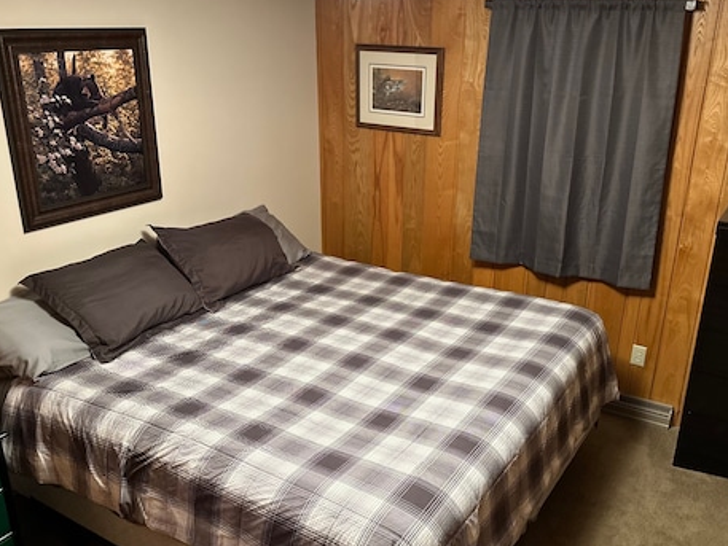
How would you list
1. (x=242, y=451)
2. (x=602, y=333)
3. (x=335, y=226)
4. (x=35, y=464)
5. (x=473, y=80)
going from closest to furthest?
(x=242, y=451) → (x=35, y=464) → (x=602, y=333) → (x=473, y=80) → (x=335, y=226)

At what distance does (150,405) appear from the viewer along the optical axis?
230 centimetres

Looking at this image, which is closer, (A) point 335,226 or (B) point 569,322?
(B) point 569,322

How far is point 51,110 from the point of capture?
2827 millimetres

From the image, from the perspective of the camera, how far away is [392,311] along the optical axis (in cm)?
305

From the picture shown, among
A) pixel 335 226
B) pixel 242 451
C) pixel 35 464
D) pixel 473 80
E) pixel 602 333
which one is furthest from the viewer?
pixel 335 226

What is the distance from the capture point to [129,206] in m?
3.19

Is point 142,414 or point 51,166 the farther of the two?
point 51,166

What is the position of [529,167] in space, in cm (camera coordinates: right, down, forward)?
(80, -50, 343)

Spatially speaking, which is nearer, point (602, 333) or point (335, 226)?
point (602, 333)

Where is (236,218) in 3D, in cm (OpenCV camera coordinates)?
(-60, -26, 344)

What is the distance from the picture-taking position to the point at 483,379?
8.01 feet

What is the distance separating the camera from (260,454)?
2.04m

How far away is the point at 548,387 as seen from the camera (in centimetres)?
244

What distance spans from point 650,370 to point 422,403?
1.65 meters

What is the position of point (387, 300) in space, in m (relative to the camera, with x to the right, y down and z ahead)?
(0.11, 0.12, 3.18)

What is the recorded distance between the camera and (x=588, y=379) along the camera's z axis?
108 inches

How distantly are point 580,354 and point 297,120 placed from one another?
2093mm

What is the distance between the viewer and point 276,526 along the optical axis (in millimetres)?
1877

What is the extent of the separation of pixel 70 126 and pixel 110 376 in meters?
1.06

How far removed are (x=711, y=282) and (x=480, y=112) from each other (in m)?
1.39

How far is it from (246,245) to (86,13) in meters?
1.12

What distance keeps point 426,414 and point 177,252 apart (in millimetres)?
1409
